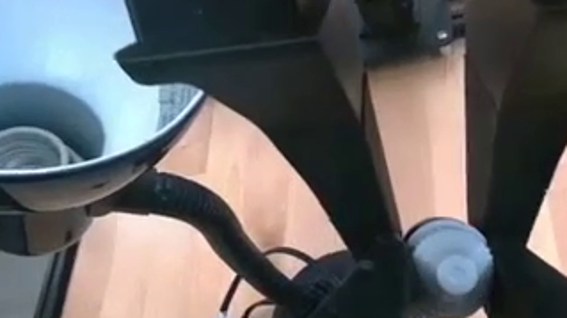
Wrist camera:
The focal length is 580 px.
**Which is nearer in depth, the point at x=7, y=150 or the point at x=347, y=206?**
point at x=347, y=206

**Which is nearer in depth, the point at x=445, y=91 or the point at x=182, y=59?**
point at x=182, y=59

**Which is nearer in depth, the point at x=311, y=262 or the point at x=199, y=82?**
point at x=199, y=82

